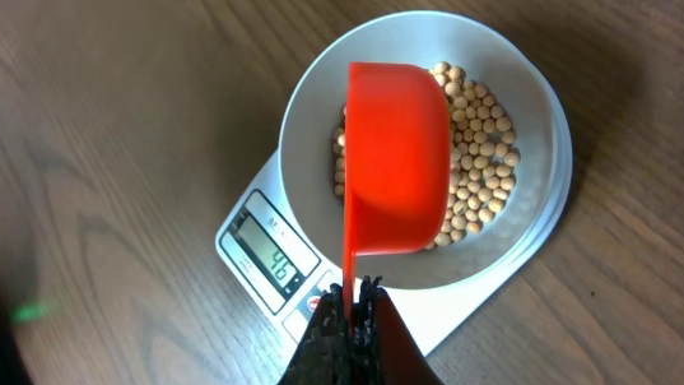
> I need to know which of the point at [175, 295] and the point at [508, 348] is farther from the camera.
the point at [175, 295]
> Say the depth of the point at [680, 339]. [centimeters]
roughly 20.3 centimeters
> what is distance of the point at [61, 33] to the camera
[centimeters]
roughly 39.8 centimeters
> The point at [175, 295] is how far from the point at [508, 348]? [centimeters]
roughly 24.7 centimeters
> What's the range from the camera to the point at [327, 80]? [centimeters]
roughly 19.9 centimeters
